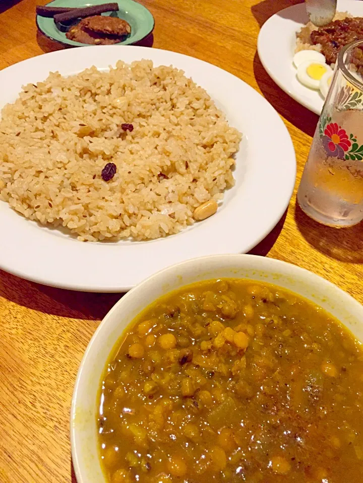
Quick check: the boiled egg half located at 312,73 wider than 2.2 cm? Yep
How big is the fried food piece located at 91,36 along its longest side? Looks like 6.6 cm.
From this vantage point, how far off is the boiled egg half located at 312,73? About 62.5 cm from the camera.
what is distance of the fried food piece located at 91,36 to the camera About 68.6 cm from the camera.
